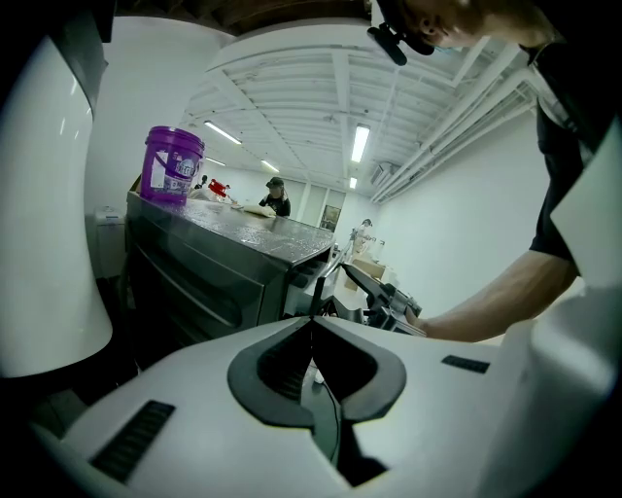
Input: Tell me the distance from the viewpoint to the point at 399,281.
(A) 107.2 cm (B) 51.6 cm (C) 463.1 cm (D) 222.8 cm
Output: D
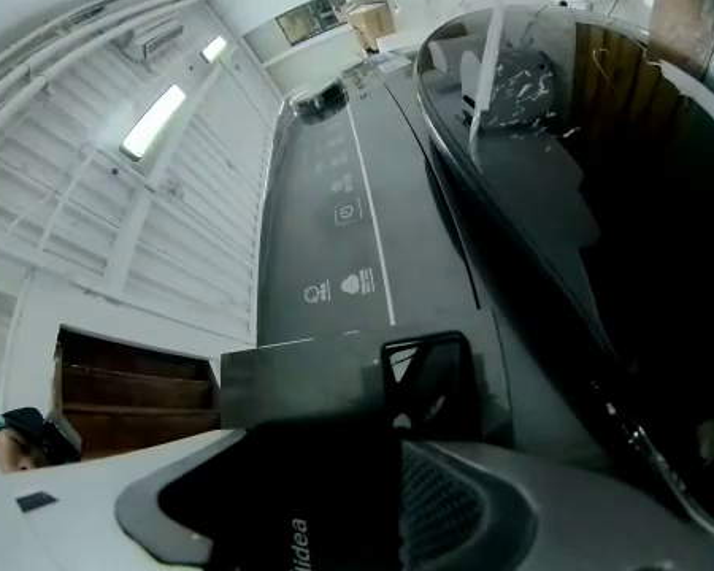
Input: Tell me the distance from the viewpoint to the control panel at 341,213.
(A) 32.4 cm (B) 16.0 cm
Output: B
